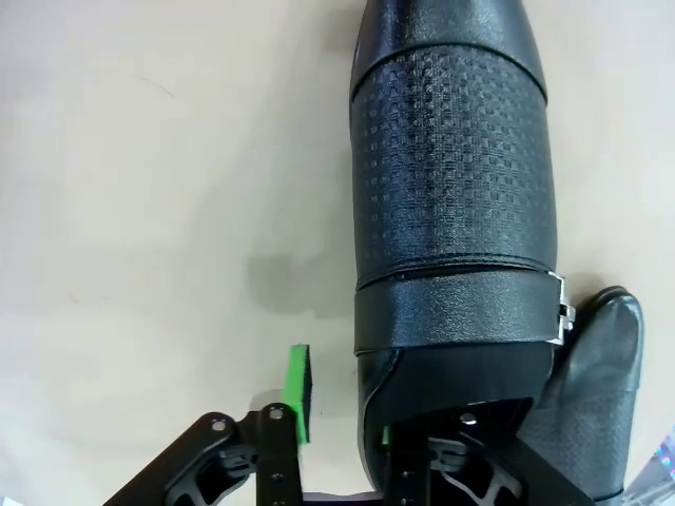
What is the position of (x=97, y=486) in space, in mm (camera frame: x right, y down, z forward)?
(-246, 232, 286)

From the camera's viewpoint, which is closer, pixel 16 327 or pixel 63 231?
pixel 63 231

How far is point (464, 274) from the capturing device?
0.106 metres

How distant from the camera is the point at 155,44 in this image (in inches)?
5.69

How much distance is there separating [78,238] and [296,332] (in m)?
0.137

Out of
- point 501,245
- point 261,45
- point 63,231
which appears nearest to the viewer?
point 501,245

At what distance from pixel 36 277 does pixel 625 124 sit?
366mm

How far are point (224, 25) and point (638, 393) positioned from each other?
400 mm

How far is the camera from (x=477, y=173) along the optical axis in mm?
110

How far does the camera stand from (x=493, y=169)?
0.362 feet

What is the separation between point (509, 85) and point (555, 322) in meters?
0.081

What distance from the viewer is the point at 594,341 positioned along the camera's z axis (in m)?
0.186

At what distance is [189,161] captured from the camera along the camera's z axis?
168 mm

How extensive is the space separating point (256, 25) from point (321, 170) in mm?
74

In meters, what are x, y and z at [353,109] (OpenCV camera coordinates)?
(0.006, -0.057, 0.135)

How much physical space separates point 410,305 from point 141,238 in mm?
147

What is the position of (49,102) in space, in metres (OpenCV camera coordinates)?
(-0.154, -0.084, 0.150)

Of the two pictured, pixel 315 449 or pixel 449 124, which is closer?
pixel 449 124

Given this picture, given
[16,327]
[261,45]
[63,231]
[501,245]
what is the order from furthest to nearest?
1. [16,327]
2. [63,231]
3. [261,45]
4. [501,245]

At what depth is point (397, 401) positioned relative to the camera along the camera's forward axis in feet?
0.337

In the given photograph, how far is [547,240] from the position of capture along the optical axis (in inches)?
4.61

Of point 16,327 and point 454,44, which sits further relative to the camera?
point 16,327

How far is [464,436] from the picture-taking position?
89 millimetres
